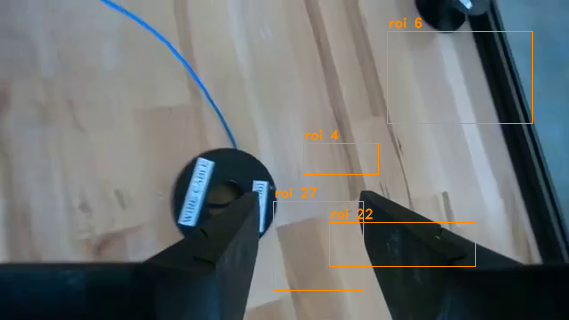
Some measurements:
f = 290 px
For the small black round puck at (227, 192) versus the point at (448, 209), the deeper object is the point at (448, 209).
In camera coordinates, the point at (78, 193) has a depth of 17.8 cm.
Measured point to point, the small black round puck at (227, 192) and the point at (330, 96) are 11.6 cm apart.
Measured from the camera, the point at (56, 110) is 18.1 cm away.
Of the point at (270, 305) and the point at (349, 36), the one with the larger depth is the point at (349, 36).
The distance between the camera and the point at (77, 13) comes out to 19.4 cm.
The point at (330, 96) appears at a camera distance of 24.1 cm.
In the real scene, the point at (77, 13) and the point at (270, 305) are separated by 24.2 cm, point to point.
